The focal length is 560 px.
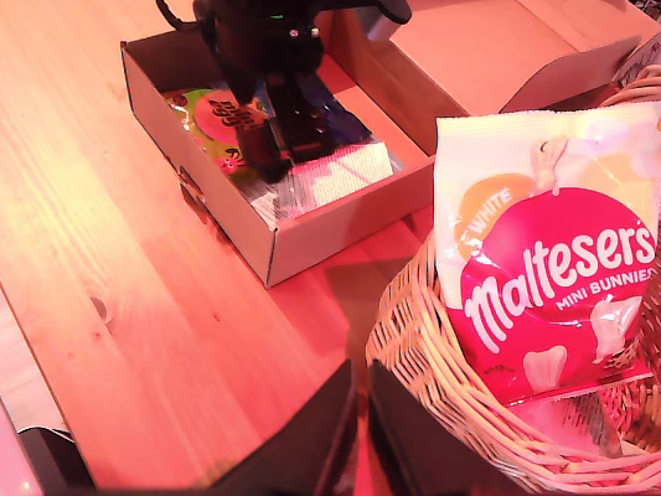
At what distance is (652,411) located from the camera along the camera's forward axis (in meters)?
0.373

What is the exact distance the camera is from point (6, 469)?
30.6 cm

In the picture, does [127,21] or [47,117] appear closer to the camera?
[47,117]

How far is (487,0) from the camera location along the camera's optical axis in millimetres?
572

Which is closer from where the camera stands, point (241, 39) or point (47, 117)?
point (241, 39)

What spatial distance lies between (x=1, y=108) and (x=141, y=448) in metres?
0.294

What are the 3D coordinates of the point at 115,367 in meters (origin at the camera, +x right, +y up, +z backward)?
(-0.131, -0.074, -0.350)

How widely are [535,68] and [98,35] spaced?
0.395m

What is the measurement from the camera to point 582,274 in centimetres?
26.4

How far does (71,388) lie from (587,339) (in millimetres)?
290

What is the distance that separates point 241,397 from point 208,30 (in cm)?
23.7

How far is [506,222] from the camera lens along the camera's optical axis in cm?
25.9

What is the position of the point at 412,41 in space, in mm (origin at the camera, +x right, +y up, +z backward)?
(71, 179, -489)

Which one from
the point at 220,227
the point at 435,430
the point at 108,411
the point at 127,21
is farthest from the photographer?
the point at 127,21

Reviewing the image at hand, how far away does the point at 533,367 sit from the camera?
0.276 meters

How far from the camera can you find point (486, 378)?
27.3 cm

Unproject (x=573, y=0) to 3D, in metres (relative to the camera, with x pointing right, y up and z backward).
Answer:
(0.245, 0.249, -0.565)

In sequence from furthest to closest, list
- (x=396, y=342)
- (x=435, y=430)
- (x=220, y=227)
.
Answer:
(x=220, y=227) → (x=396, y=342) → (x=435, y=430)

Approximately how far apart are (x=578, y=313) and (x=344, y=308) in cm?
17.3

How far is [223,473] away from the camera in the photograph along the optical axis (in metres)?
0.325

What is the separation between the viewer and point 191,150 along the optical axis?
15.41 inches

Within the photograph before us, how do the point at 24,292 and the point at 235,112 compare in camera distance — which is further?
the point at 235,112

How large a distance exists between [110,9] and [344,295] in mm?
360
